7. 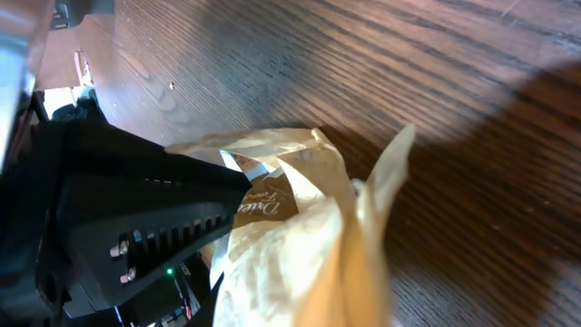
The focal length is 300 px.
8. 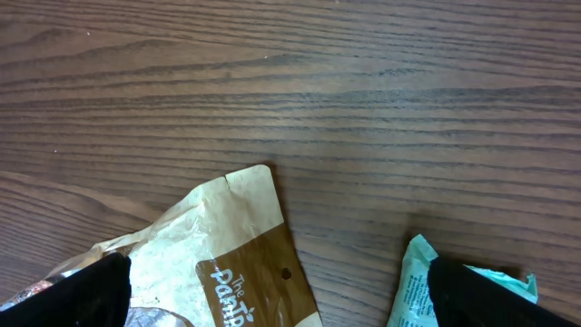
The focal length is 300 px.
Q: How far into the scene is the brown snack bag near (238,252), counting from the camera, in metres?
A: 0.181
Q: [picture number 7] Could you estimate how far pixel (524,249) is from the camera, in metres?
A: 0.080
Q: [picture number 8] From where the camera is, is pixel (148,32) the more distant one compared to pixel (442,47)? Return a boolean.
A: true
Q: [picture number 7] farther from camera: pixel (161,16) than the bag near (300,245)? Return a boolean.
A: true
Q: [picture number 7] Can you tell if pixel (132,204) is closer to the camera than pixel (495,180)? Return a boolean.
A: false
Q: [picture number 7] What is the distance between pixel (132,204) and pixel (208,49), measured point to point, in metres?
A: 0.123
